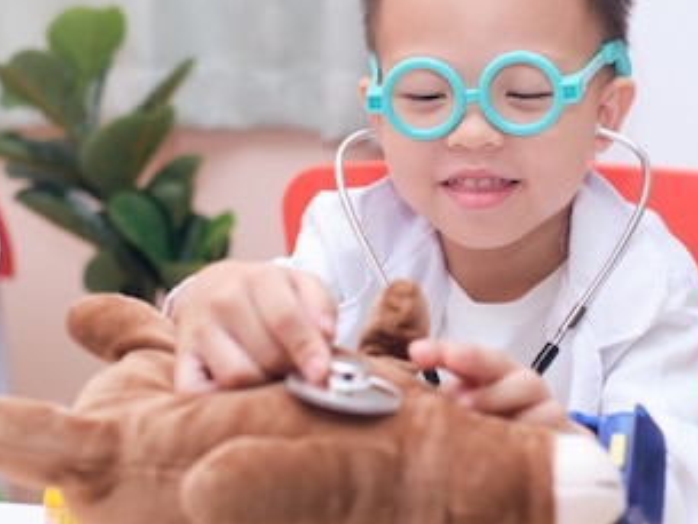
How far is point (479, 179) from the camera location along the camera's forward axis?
0.71 m

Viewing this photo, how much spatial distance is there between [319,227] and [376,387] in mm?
437

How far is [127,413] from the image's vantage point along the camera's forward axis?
46 cm

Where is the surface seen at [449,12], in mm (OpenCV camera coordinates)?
(59, -146, 700)

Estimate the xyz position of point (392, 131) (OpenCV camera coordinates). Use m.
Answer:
(0.03, -0.08, 0.72)

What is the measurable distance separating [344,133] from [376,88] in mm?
933

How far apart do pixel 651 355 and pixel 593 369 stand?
4 centimetres

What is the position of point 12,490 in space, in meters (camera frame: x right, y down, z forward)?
(-0.48, 0.33, 1.74)

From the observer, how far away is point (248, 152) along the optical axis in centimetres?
179

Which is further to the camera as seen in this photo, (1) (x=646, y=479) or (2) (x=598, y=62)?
(2) (x=598, y=62)

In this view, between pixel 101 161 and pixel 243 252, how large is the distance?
0.37 meters

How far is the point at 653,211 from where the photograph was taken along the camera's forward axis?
0.87 metres

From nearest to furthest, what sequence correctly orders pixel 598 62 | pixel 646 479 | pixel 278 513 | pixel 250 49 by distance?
pixel 278 513, pixel 646 479, pixel 598 62, pixel 250 49

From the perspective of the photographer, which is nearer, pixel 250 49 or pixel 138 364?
pixel 138 364

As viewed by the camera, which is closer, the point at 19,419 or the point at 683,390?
the point at 19,419

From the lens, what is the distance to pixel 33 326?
6.49 feet

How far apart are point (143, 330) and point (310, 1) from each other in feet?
3.91

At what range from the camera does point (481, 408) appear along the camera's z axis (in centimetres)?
49

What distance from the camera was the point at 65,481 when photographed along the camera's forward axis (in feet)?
1.48

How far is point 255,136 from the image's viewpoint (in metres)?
1.78

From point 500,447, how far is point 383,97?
12.0 inches

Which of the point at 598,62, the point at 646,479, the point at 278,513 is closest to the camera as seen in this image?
the point at 278,513

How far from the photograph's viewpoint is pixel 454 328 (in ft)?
2.86
